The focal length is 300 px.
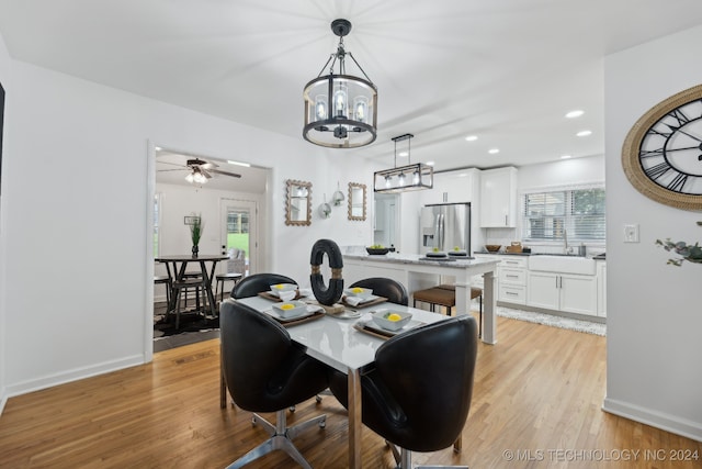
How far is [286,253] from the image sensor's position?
153 inches

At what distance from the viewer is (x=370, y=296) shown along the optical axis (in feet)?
6.70

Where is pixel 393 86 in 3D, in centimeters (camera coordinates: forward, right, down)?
(258, 36, -125)

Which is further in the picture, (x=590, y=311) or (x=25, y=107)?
(x=590, y=311)

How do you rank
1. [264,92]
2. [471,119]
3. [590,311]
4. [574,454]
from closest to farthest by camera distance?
[574,454] < [264,92] < [471,119] < [590,311]

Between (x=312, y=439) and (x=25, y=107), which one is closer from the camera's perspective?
(x=312, y=439)

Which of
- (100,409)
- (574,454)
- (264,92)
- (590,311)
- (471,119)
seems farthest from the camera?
(590,311)

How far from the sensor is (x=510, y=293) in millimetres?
4789

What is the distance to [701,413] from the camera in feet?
5.77

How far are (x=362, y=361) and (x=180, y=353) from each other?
267cm

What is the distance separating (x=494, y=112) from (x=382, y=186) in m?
1.43

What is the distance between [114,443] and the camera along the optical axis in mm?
1725

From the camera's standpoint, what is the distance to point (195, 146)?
3102mm

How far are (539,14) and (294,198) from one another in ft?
9.77

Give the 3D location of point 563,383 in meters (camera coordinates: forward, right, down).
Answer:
(2.42, 1.69, 1.19)

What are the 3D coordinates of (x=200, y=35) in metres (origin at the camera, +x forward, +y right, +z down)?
(1.93, -0.96, -1.26)

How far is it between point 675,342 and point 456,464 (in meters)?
1.53

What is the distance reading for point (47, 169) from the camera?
2357 millimetres

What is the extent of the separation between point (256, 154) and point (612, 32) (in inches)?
127

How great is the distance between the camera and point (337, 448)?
1686 millimetres

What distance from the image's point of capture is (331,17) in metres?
1.76

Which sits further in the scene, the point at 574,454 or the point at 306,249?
the point at 306,249

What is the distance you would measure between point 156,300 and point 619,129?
6.53 metres
